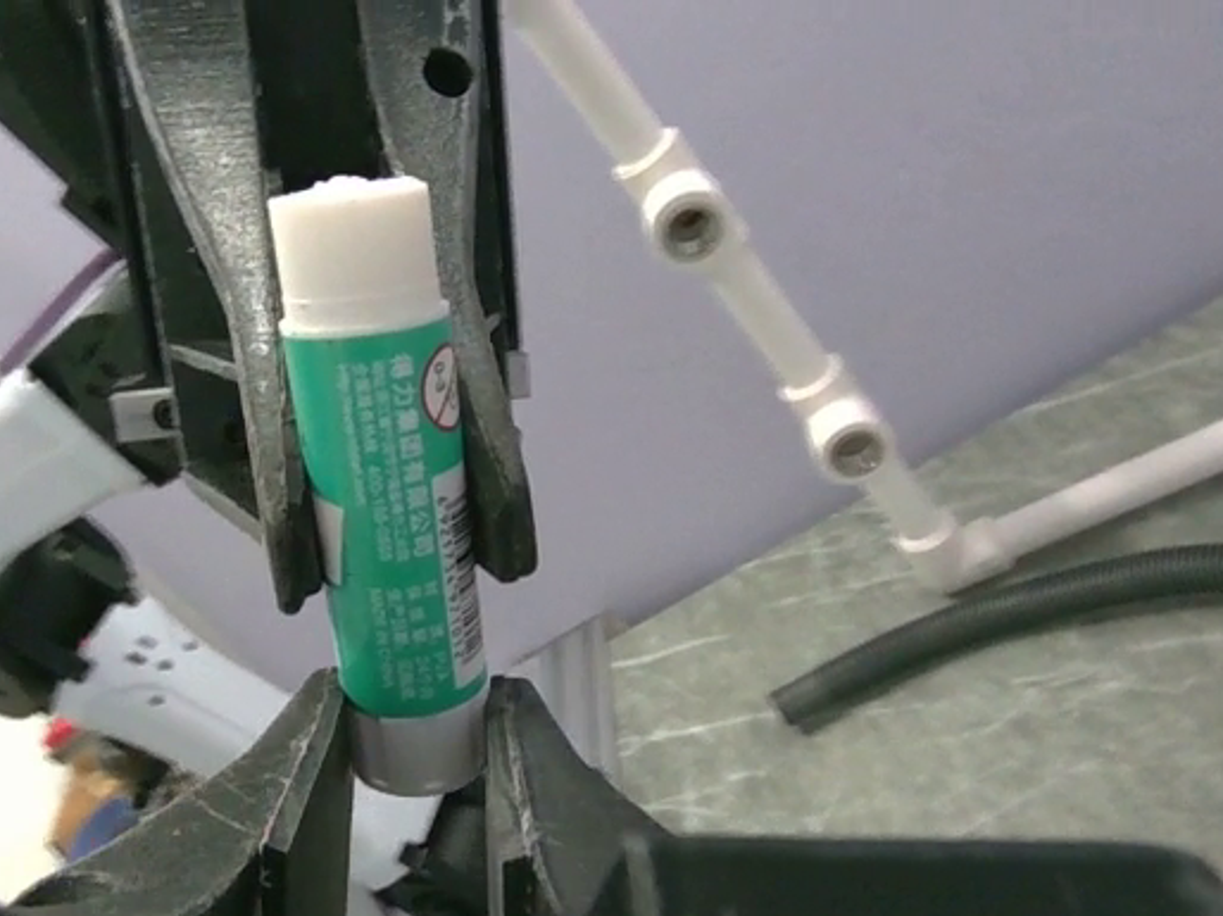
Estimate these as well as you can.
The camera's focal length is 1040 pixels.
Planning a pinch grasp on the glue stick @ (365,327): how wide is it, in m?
0.017 m
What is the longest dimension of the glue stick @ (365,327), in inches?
2.9 in
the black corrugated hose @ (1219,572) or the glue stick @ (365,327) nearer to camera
the glue stick
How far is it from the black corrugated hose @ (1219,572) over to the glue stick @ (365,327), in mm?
528 mm
